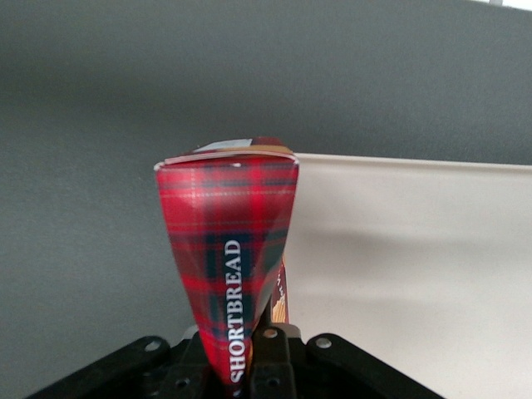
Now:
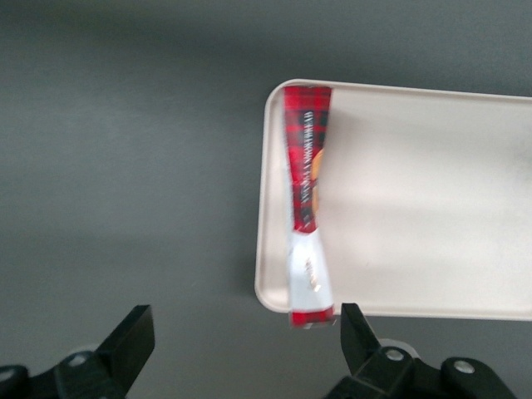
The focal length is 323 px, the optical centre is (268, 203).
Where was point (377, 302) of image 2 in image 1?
out of view
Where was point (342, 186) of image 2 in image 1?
[328, 304]
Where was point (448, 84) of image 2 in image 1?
[463, 151]
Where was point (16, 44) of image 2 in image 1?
out of view
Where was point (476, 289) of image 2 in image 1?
out of view
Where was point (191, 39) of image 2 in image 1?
[92, 96]
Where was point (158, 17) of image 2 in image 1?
[39, 65]
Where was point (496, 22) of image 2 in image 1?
[514, 73]
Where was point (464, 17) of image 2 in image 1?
[472, 66]
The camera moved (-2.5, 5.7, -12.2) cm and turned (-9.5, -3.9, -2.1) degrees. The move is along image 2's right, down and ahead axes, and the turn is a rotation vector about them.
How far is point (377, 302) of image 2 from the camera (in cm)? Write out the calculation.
Match in image 1: out of view, so can't triangulate
Estimated depth ≈ 39.7 cm
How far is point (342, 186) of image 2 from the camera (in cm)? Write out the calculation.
Match in image 1: (328, 304)
Lens distortion: small
With the camera's turn undone = (328, 304) rotated by (9.5, 3.9, 2.1) degrees = (346, 251)
Disparity in y = 251 - 186 = 65 px
Pixels from centre = 251 - 203 = 48 px
Depth = (focal length × move down - pixels from centre × move ahead) / disparity = (323 × 5.7 - 48 × (-12.2)) / 65 = (1841.1 - (-585.6)) / 65 = 2426.7 / 65 = 37.3 cm
